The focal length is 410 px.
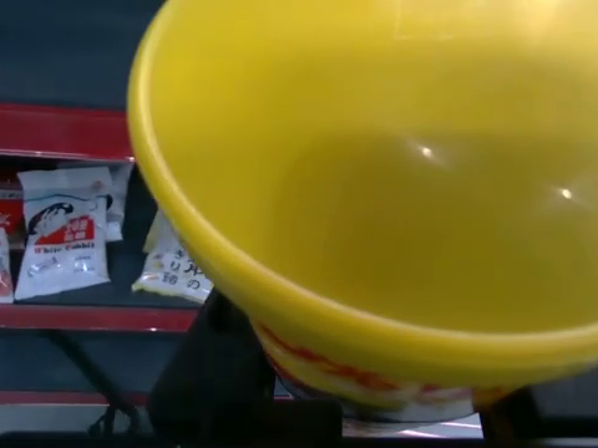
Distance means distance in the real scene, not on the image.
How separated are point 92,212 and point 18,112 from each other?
417 mm

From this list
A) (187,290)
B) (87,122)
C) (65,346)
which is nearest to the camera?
(87,122)

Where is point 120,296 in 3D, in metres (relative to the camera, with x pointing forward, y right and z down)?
(0.686, -0.289, 0.119)

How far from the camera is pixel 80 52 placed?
1.182 ft

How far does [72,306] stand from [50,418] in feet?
1.880

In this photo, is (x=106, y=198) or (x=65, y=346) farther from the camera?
(x=65, y=346)

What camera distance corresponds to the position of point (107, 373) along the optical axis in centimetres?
103.4

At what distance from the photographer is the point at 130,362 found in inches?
41.11

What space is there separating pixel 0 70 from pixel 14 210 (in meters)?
0.454

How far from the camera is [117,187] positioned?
0.771 metres

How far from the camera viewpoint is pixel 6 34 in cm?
37.2

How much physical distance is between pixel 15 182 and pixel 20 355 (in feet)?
1.740

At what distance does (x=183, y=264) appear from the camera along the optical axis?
69.0cm

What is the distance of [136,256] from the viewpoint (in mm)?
722

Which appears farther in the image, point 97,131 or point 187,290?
point 187,290

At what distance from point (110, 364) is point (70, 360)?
0.091 metres

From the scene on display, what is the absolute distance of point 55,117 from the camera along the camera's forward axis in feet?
1.073

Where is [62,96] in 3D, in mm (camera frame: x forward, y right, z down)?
(326, -180, -98)

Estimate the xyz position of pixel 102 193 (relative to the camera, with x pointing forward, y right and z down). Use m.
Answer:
(0.737, -0.340, -0.053)

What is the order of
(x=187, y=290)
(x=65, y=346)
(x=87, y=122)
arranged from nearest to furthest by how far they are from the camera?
(x=87, y=122) → (x=187, y=290) → (x=65, y=346)

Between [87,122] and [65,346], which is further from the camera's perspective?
[65,346]

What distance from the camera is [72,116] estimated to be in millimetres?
327

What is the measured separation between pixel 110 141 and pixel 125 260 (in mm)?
430
